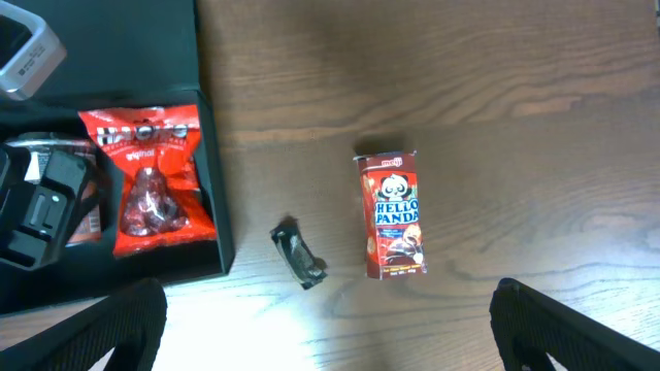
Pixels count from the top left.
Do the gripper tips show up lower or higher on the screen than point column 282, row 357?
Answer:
higher
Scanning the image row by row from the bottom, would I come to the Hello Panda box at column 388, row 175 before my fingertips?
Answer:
nope
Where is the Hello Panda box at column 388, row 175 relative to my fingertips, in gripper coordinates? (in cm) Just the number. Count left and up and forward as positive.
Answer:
[-7, -8, 28]
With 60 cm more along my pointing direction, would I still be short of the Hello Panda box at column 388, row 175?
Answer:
nope
